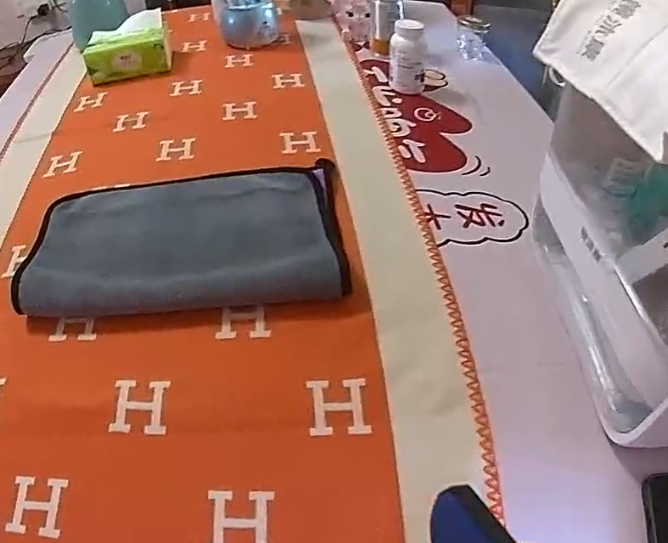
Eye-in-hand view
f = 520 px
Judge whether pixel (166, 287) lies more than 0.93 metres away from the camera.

nope

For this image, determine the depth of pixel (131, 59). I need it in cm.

73 centimetres

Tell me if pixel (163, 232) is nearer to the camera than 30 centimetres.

nope

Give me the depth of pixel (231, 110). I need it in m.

0.67 metres

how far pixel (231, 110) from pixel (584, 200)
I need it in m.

0.47 metres

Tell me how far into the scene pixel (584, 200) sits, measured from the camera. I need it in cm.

37 centimetres

